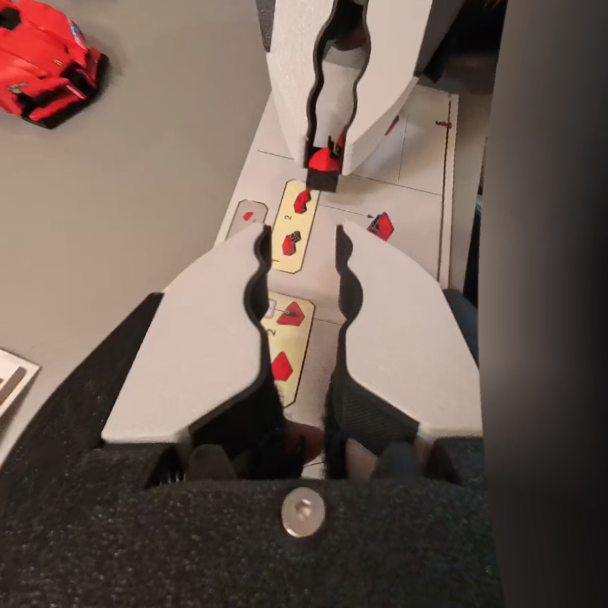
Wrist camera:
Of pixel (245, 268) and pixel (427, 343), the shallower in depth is pixel (427, 343).
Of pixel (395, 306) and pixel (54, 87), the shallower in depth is pixel (395, 306).
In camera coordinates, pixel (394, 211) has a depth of 0.213 m.
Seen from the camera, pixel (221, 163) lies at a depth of 0.212 m.
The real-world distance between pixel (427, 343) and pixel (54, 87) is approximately 0.243 m.
